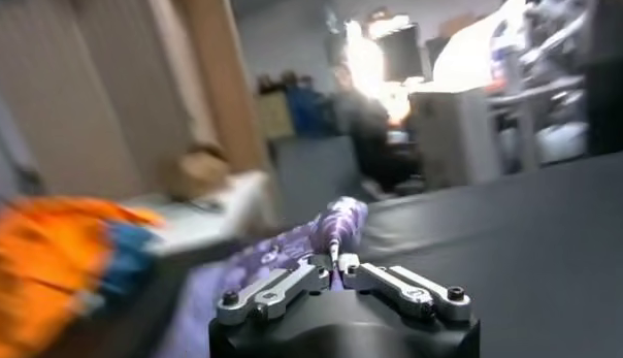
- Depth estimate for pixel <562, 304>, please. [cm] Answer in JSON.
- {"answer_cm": 32.6}
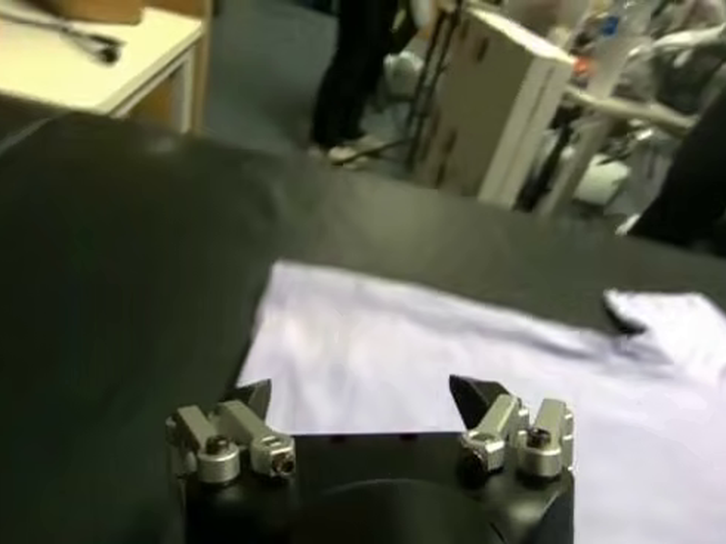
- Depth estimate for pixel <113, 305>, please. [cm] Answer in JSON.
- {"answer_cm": 31.8}
